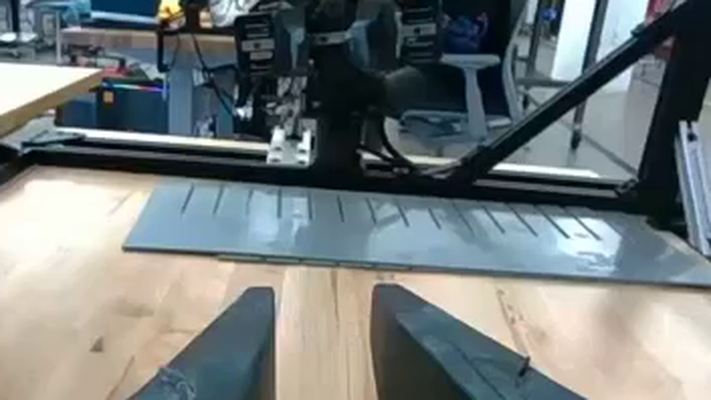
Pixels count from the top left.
The range from the camera to the spot at pixel (324,257) is twenty-three inches.
The spot at pixel (354,384) is at a depth of sixteen inches.
Looking through the camera, the spot at pixel (85,223) is about twenty-four inches away.
